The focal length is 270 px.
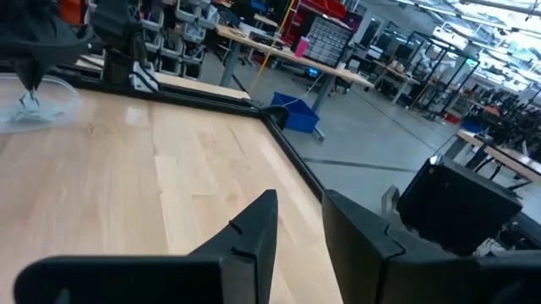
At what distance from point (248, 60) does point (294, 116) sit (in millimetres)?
1770

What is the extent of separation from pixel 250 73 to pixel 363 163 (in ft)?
6.385

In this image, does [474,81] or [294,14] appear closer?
[294,14]

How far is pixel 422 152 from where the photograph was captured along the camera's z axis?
404.4cm

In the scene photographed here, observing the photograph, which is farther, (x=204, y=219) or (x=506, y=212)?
(x=506, y=212)

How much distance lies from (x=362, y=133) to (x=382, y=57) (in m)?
2.405

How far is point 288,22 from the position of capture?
2.627 m

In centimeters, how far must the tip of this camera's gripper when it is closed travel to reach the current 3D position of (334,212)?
2.2

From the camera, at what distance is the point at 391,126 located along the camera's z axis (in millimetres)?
4669

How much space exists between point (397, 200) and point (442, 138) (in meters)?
3.815

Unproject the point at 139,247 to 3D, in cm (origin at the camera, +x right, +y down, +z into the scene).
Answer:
(-15.4, 10.9, 32.2)

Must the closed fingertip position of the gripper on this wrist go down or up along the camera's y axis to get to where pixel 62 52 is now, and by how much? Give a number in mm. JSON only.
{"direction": "up", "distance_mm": 148}

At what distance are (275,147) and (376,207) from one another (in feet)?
6.163

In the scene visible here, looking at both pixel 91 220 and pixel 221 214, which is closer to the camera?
pixel 91 220

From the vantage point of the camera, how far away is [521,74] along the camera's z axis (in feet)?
14.758

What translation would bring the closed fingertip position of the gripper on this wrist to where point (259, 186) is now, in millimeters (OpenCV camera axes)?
(-31, 41, 401)

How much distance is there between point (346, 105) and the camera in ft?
15.184

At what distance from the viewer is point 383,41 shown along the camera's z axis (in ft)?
17.033

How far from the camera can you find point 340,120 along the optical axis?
3874 millimetres

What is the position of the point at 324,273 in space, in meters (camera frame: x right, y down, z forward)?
(0.078, 0.172, 0.396)

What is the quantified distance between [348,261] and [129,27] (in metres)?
0.582

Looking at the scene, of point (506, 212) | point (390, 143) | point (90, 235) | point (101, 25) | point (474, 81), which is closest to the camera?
point (90, 235)

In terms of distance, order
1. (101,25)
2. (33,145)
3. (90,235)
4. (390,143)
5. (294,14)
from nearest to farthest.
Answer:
(90,235)
(33,145)
(101,25)
(294,14)
(390,143)

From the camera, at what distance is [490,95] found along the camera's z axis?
4743 mm

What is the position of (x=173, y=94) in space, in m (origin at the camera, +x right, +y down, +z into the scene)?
(-0.230, -0.143, 0.657)

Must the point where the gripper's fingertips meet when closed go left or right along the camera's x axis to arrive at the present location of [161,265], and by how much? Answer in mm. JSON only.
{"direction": "left", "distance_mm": 25}

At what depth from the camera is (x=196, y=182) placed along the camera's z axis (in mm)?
452
